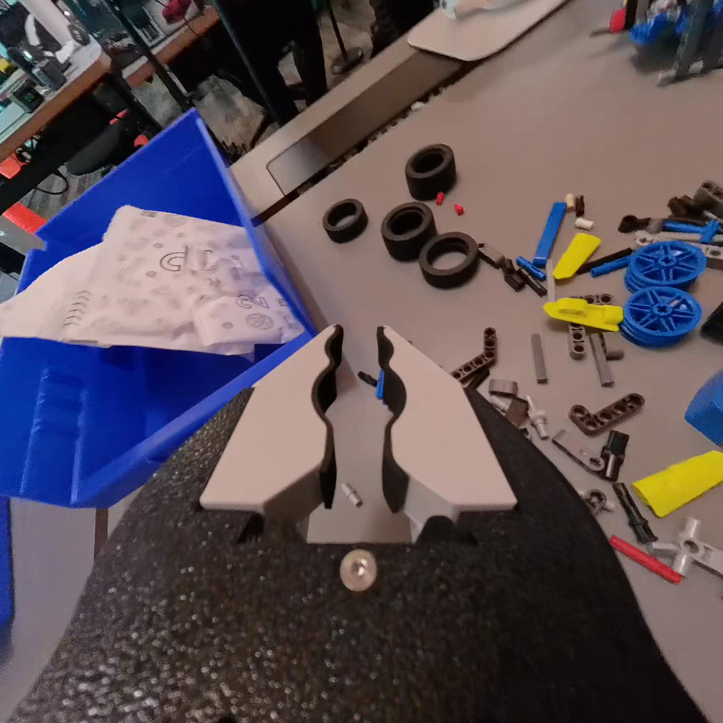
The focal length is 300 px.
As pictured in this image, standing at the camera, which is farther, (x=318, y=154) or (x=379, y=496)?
(x=318, y=154)

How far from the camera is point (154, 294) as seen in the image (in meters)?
0.235

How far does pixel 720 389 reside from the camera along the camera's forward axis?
131 mm

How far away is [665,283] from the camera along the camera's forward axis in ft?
0.536

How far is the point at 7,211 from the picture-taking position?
87.39 inches

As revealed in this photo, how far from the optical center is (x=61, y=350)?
0.257 m

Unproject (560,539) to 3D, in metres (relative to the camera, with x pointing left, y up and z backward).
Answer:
(-0.038, -0.034, -0.058)

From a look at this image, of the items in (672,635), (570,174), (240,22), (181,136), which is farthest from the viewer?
(240,22)

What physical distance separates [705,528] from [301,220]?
1.224 feet

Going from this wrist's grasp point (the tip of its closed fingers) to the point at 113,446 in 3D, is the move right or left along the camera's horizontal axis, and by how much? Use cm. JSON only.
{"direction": "left", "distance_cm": 20.1}

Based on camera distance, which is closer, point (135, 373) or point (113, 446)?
point (113, 446)

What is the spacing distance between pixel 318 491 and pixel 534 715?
0.156 feet

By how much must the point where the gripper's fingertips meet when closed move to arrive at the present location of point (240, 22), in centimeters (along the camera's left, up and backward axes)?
(20.1, 54.8, -35.0)

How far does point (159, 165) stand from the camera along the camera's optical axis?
314mm

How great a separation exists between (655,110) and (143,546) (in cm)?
38.4

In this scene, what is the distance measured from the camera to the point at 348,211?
0.993 feet

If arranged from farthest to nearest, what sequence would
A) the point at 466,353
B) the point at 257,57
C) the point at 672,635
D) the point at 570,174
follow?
the point at 257,57, the point at 570,174, the point at 466,353, the point at 672,635

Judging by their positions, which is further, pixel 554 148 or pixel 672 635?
pixel 554 148

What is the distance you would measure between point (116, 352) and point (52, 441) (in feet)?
0.373

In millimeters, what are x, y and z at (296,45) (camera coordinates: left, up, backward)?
(305, 1493, -1433)

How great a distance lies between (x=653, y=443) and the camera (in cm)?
15.0

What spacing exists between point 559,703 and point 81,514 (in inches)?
14.51

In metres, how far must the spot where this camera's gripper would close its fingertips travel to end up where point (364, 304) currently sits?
0.106

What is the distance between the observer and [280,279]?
0.176 metres

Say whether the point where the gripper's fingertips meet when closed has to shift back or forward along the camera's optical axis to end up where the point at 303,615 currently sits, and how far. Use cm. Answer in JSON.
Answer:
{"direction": "back", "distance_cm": 10.8}

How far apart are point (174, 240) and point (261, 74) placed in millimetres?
514

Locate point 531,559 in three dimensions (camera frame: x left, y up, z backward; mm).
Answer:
(-31, -36, -55)
